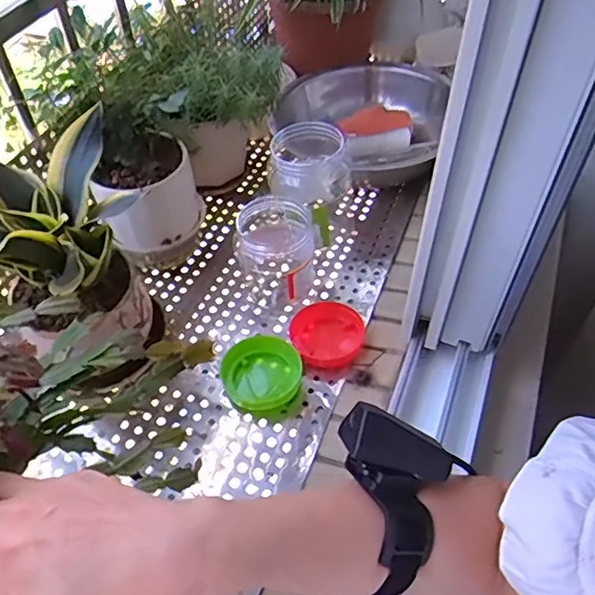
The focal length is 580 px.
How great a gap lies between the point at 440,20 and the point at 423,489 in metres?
0.958

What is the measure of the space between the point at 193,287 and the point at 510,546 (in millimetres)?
538

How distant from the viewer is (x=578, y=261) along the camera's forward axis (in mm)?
1149

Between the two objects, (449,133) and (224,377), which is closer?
(449,133)

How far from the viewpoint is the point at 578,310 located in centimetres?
124.9

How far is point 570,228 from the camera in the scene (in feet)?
3.539

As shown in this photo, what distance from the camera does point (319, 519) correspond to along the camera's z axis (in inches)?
12.42

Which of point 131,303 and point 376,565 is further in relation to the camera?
point 131,303

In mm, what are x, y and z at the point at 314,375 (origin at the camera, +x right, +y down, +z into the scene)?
(19, 90, 663)

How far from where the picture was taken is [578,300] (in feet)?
4.039

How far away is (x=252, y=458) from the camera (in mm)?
602

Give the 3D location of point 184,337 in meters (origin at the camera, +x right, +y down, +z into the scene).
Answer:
(-0.138, 0.049, 0.702)

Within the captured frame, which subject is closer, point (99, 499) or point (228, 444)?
point (99, 499)

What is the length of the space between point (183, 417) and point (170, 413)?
17mm

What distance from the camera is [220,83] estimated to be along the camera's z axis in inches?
27.89

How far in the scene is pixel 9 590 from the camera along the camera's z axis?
0.266m

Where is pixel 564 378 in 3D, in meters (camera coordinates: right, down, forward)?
(0.574, 0.174, 1.236)

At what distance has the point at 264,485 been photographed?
583mm

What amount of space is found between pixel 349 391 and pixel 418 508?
0.293 m

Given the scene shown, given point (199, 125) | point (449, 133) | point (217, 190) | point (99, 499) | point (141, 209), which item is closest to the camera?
point (99, 499)

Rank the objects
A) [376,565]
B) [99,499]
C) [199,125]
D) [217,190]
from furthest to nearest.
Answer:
[217,190] → [199,125] → [376,565] → [99,499]

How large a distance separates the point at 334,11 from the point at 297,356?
48.7 centimetres

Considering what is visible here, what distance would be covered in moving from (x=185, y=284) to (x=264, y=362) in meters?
0.179
